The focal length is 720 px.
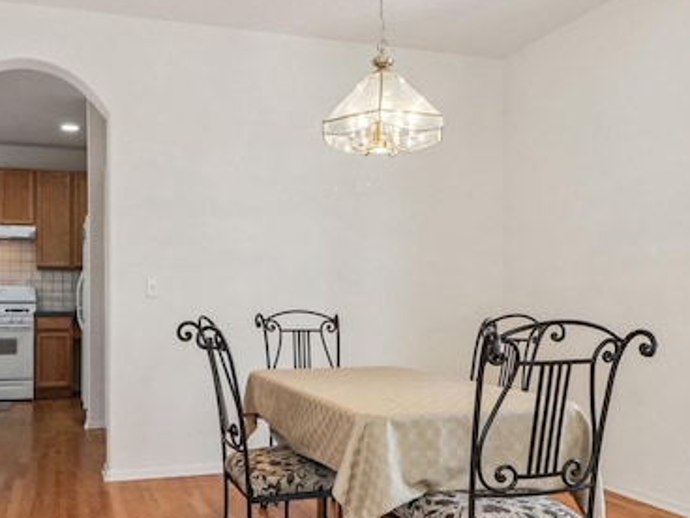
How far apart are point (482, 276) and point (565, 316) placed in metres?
0.71

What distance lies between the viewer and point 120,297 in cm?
411

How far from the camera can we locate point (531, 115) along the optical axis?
4.93 m

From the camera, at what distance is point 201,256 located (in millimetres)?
4329

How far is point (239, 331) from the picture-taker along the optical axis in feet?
14.4

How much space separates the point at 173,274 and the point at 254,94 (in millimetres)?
1238

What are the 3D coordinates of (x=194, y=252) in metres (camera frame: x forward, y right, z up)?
(4.31, -0.92, 0.04)

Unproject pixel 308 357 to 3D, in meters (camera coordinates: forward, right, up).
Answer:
(4.07, -0.21, -0.56)

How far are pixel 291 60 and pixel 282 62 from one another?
0.21 ft

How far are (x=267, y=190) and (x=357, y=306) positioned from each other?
95cm

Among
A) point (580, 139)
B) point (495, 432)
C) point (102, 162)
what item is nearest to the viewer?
point (495, 432)

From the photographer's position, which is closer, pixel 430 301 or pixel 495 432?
pixel 495 432

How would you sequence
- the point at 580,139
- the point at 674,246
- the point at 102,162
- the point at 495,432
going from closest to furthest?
1. the point at 495,432
2. the point at 674,246
3. the point at 580,139
4. the point at 102,162

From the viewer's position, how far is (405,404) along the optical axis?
7.05 feet

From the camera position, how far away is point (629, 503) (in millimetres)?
3804

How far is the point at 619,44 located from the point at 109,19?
2.89 metres

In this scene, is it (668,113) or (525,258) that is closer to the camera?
(668,113)

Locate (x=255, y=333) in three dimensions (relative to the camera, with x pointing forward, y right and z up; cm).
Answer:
(442, -56, -46)

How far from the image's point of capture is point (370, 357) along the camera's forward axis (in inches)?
185

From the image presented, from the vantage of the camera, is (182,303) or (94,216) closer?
(182,303)

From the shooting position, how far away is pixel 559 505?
202cm

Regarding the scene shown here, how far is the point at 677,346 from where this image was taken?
12.1ft

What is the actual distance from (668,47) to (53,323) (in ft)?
20.0
